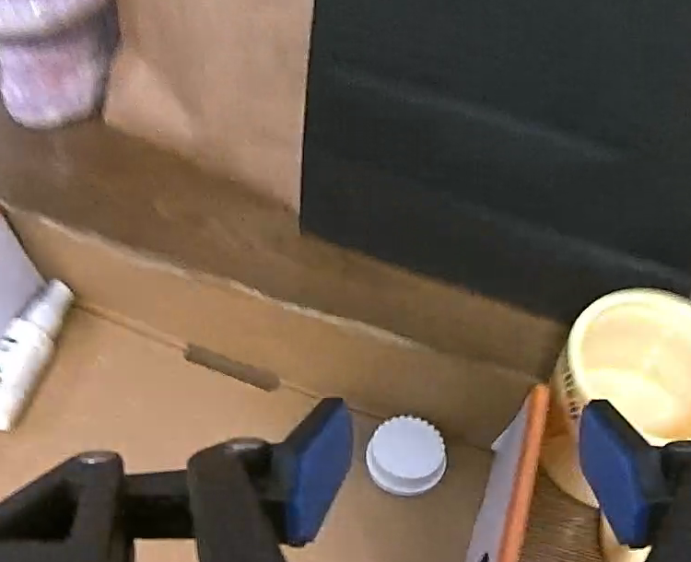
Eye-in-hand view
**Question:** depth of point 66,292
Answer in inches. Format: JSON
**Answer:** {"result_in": 15.7}

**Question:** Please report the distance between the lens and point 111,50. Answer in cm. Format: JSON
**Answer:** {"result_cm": 54.8}

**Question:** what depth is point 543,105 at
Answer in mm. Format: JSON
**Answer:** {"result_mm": 338}

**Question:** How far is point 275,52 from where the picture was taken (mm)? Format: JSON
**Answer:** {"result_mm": 429}

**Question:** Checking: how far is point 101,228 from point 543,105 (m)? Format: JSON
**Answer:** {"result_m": 0.311}

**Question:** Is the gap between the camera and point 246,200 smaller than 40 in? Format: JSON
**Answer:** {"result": true}

